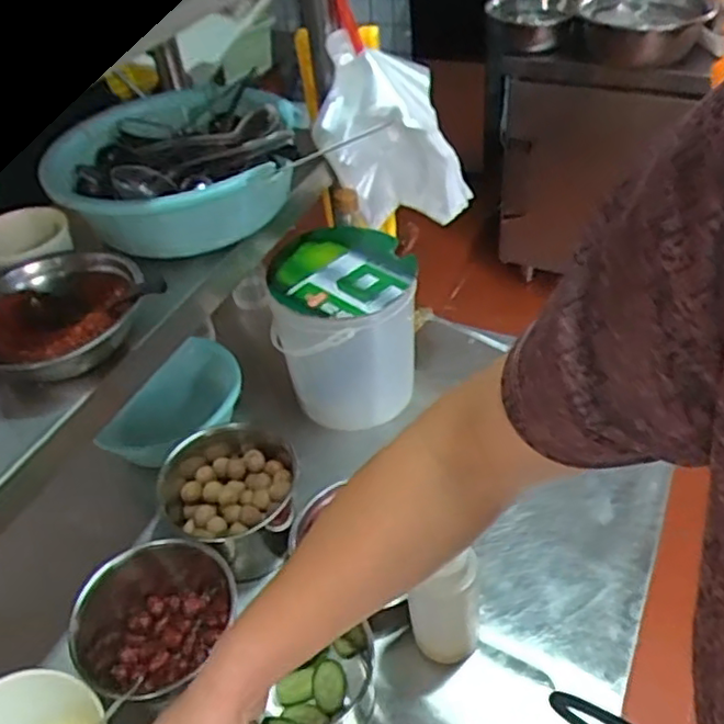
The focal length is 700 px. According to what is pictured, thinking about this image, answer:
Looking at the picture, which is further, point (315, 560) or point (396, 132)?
point (396, 132)

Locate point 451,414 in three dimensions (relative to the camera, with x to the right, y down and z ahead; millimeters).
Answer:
(56, 33, 436)

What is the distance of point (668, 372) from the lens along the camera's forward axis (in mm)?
268

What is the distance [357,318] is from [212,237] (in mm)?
182

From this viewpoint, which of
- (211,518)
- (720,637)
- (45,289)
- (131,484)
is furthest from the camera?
(131,484)

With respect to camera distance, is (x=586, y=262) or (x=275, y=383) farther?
(x=275, y=383)

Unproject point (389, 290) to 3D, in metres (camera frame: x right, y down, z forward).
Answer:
(0.032, -0.083, 0.803)

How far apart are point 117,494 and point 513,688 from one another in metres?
0.570

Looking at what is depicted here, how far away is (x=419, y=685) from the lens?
27.29 inches

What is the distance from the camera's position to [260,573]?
778 mm

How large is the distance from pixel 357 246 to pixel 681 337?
0.636 meters

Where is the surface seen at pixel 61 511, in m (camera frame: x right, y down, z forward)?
(-0.361, 0.180, 0.840)

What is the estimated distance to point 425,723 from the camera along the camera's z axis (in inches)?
26.19

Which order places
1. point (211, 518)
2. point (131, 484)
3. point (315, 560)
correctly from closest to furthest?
point (315, 560) < point (211, 518) < point (131, 484)

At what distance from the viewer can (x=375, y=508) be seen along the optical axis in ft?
1.479

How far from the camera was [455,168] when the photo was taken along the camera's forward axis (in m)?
0.873

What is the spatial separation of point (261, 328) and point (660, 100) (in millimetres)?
1258

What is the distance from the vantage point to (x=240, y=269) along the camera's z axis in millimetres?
813

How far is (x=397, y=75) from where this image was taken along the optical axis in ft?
2.599

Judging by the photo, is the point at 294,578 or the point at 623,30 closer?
the point at 294,578

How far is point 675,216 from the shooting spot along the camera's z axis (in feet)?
0.792

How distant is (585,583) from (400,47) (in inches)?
74.35

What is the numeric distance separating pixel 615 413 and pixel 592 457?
0.162 ft
